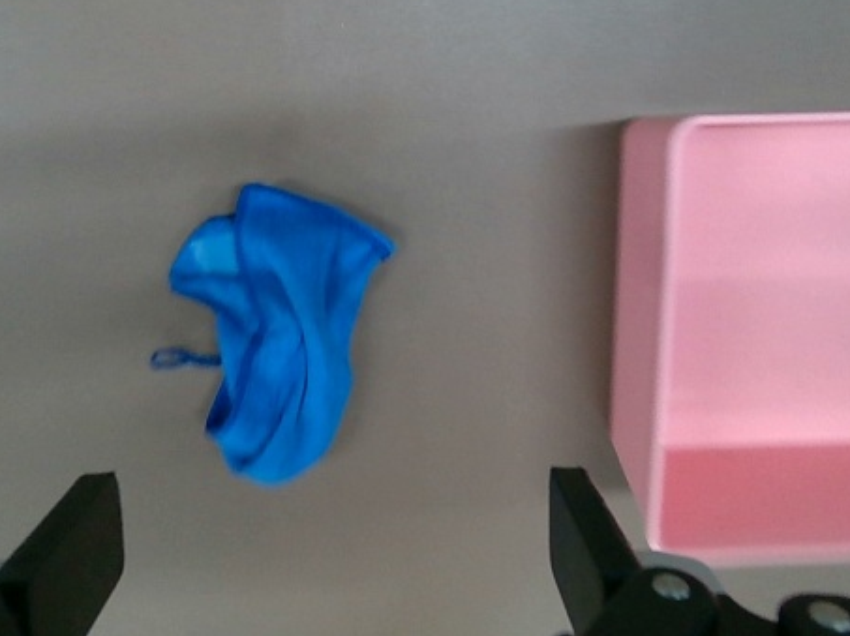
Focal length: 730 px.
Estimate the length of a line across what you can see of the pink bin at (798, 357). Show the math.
Actual size ≈ 25.6 cm
Edge pixels: (795, 115), (795, 560)
Apparent size = 560 - 115 = 445 px
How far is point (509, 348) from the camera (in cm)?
47.6
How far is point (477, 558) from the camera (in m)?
0.511
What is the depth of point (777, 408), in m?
0.479
